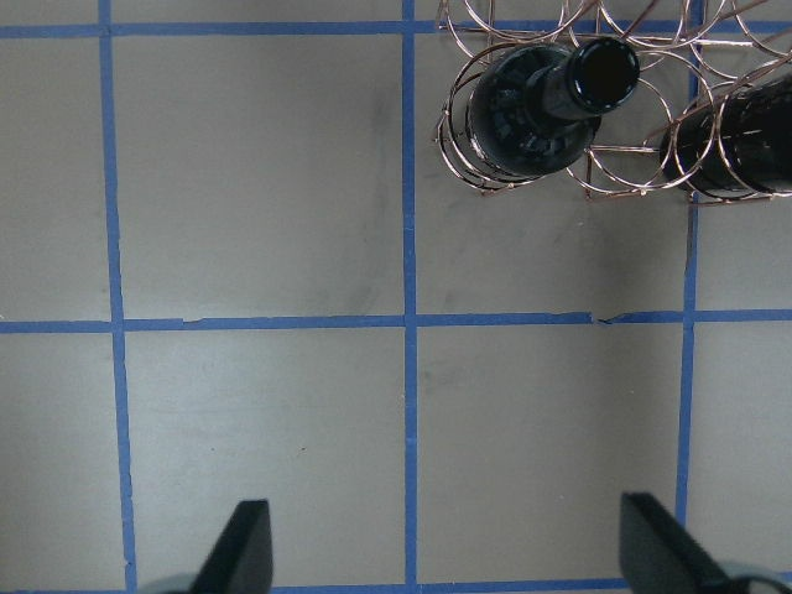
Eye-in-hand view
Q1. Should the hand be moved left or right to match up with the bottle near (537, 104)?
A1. right

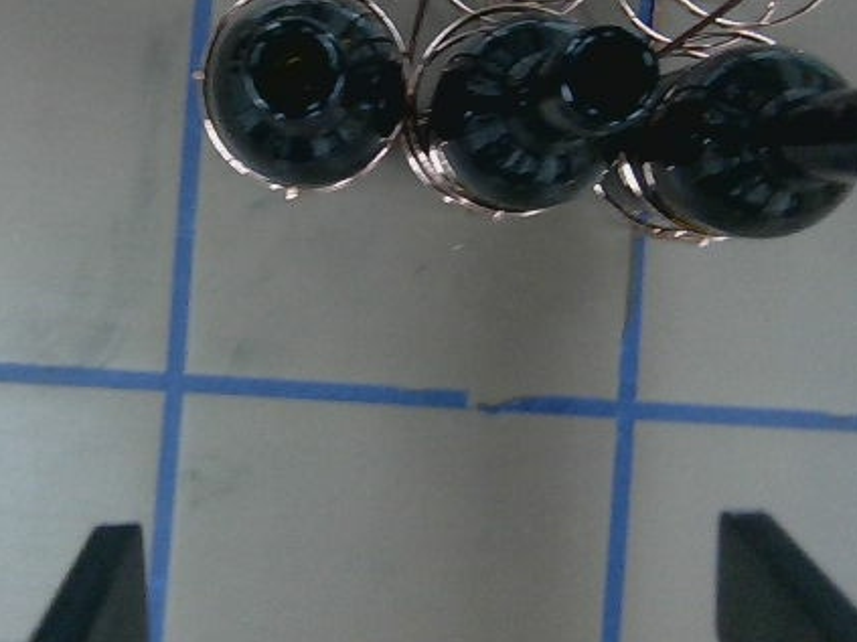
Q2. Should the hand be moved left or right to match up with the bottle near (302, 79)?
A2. left

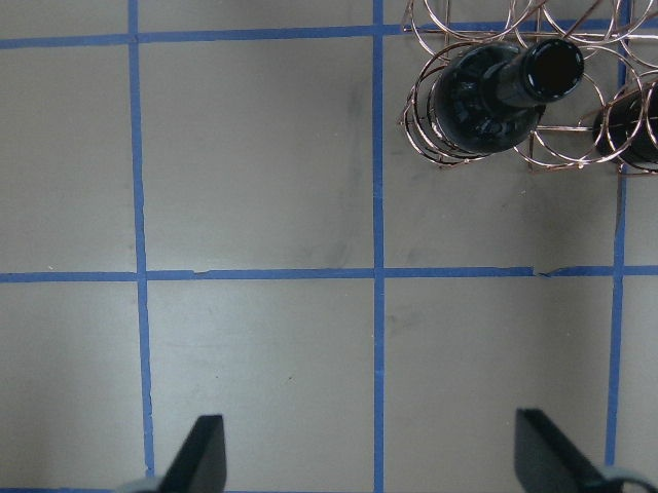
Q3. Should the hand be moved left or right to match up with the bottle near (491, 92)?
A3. right

